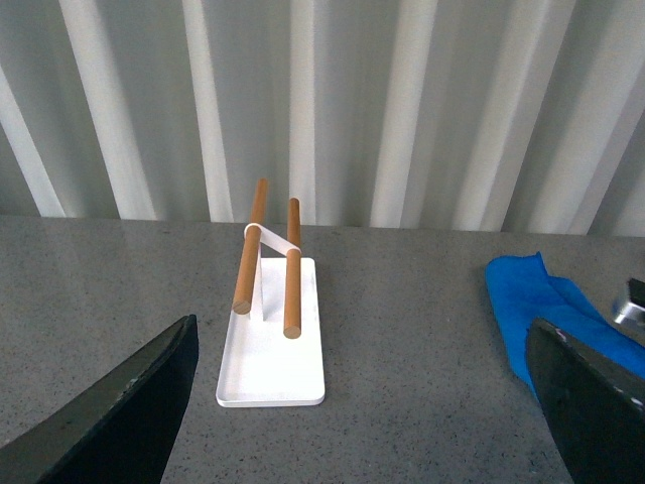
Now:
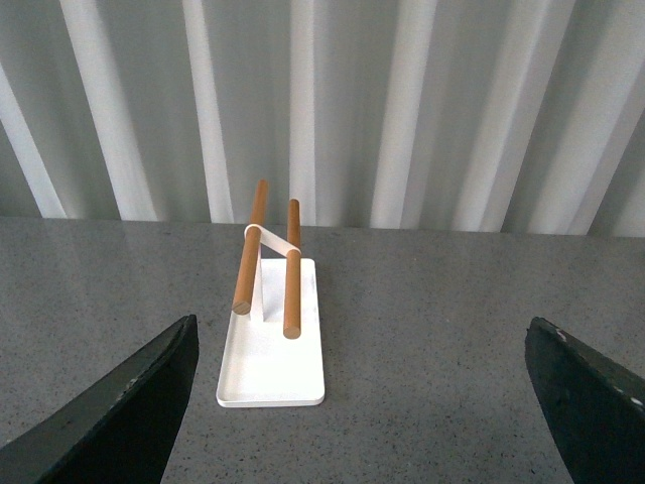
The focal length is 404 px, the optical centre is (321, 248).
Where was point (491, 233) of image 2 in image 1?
[491, 232]
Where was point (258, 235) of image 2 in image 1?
[258, 234]
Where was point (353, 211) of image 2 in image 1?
[353, 210]
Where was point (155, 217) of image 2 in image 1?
[154, 216]
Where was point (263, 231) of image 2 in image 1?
[263, 230]
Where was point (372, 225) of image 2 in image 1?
[372, 224]
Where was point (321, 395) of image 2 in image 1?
[322, 395]
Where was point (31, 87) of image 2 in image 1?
[30, 85]
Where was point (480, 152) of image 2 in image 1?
[480, 151]
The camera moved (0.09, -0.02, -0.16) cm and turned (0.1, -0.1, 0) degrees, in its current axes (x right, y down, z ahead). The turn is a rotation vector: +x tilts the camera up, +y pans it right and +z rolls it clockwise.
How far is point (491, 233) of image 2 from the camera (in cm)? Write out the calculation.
In image 1: (491, 232)
Lens distortion: small
Corrected for the turn = (491, 232) rotated by (-0.1, 0.1, 0) degrees = (492, 233)
Shift in x = 492 − 491 = 1 px, too small to triangulate
Estimated depth ≈ 73.4 cm
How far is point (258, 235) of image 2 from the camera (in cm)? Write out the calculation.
In image 1: (258, 234)
Lens distortion: small
Corrected for the turn = (258, 234) rotated by (-0.1, 0.1, 0) degrees = (259, 235)
Shift in x = 259 − 258 = 1 px, too small to triangulate
Estimated depth ≈ 42.1 cm
